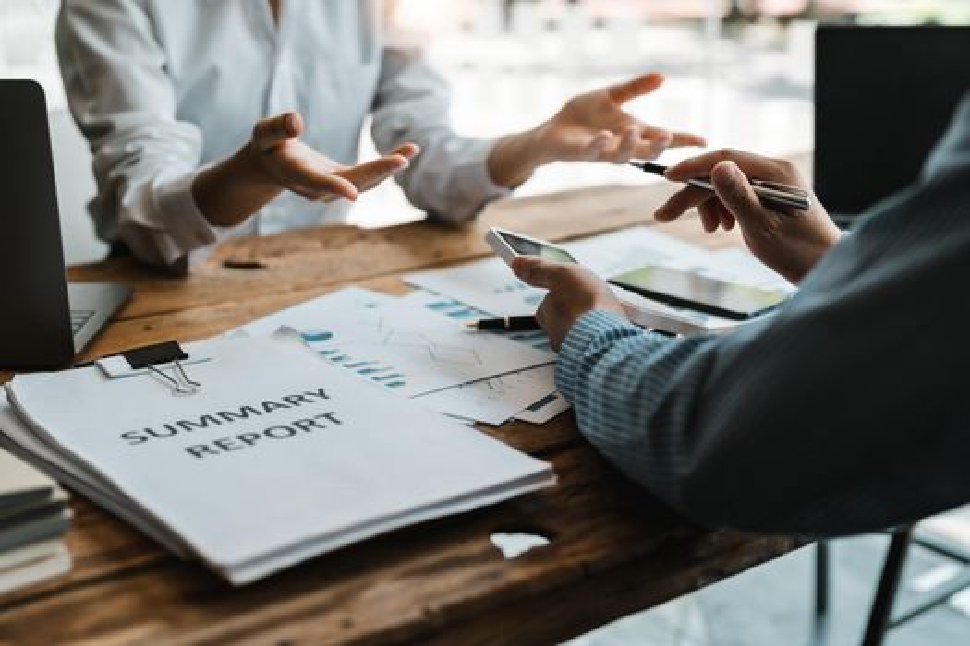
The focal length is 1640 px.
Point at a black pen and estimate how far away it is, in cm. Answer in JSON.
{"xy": [760, 189], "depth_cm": 118.8}
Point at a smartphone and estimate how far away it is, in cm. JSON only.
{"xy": [699, 292], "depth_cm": 128.5}
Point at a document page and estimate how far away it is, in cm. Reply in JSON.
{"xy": [270, 451], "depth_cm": 96.5}
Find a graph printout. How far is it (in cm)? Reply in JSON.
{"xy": [416, 347], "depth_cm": 117.5}
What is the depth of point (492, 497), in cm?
94.8
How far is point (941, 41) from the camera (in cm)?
152.2
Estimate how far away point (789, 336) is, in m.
0.87
